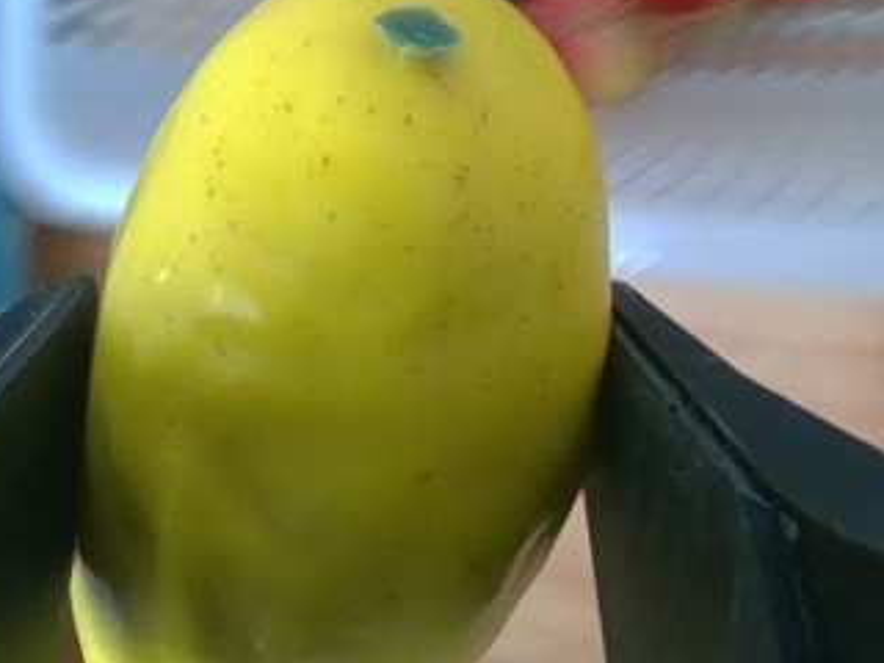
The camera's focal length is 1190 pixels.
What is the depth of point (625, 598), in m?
0.118
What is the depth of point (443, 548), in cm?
11.2
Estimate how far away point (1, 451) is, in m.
0.110
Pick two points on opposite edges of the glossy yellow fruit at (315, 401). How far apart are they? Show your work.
Physical size ≈ 5.0 cm
Endpoints: (95, 356), (581, 457)
Size in the image = √((581 - 95)² + (457 - 356)²) = 496 px
